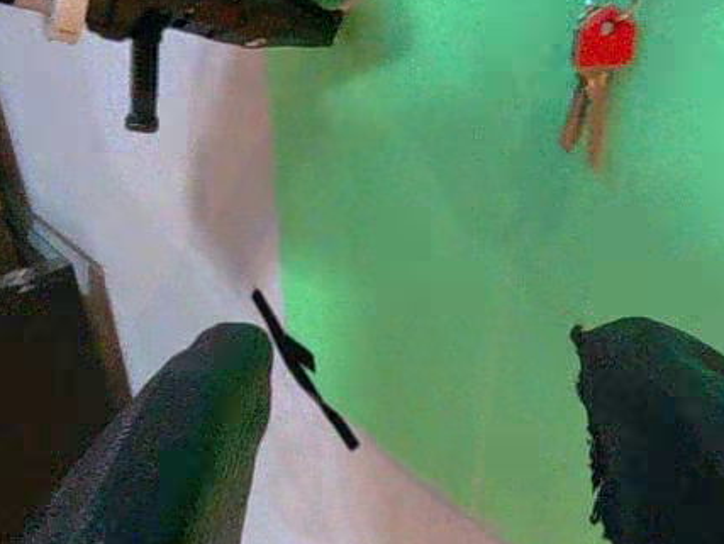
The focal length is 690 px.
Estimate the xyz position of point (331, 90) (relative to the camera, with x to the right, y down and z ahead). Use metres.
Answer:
(-0.013, -0.079, 0.300)

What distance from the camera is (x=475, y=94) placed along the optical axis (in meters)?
0.24

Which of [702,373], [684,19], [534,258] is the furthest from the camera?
[534,258]

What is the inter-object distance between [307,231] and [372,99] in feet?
0.32

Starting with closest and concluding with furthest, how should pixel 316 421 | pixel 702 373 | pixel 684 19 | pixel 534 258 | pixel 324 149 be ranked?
pixel 702 373 → pixel 684 19 → pixel 534 258 → pixel 324 149 → pixel 316 421

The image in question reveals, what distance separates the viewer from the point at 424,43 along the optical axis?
251mm

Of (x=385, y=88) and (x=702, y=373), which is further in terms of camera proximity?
(x=385, y=88)

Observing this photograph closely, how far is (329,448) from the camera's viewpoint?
17.32 inches

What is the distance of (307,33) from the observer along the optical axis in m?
0.27

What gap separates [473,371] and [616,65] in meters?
0.15

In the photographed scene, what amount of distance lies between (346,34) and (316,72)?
28 millimetres

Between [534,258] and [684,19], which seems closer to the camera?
[684,19]

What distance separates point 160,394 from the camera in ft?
0.25

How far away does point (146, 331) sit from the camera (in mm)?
648

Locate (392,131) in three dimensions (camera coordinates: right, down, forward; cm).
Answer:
(1.3, -5.7, 28.1)

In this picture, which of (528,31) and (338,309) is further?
(338,309)

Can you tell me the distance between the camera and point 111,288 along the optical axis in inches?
26.80

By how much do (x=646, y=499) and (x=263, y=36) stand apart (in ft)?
0.74

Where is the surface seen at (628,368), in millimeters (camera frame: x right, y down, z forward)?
(33, 12, 84)

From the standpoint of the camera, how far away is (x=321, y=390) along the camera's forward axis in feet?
1.38

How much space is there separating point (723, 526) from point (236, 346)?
0.06m

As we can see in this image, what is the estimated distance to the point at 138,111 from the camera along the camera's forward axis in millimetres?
273

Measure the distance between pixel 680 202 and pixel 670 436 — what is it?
0.479 ft
